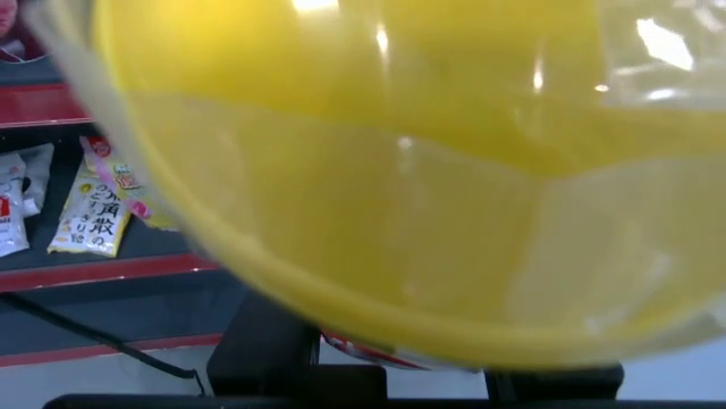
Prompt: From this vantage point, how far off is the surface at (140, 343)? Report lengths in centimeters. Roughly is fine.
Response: 104 centimeters.

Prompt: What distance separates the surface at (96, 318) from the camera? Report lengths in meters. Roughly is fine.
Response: 1.06 meters.

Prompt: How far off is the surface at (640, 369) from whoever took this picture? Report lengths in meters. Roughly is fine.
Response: 1.13 meters.

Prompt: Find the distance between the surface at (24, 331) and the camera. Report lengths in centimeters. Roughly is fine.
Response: 104 centimeters.

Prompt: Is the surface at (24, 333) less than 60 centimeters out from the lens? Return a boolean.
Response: False

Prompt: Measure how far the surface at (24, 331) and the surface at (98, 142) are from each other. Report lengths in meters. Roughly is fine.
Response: 0.78 meters.

